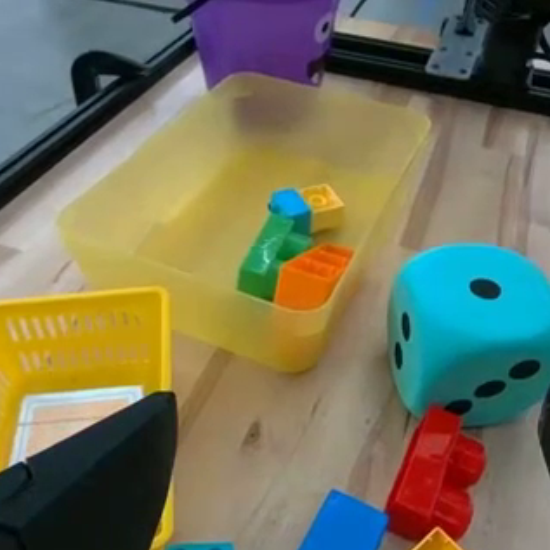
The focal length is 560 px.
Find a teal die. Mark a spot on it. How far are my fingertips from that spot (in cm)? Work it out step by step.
Where the fingertips would meet: at (360, 413), depth ≈ 11.0 cm
Teal die: at (474, 309), depth ≈ 29.3 cm
Ahead = object depth - fingertip depth = 29.3 - 11.0 = 18.3 cm
Right of the fingertips ≈ 7.6 cm
Down from the fingertips ≈ -2.2 cm
Straight-line distance = √(ahead² + right² + down²) = √(18.3² + 7.6² + (-2.2)²) = 19.9 cm
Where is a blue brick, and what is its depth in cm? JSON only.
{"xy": [344, 536], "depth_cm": 25.8}
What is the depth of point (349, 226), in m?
0.465
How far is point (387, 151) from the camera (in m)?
0.506
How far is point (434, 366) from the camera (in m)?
0.293
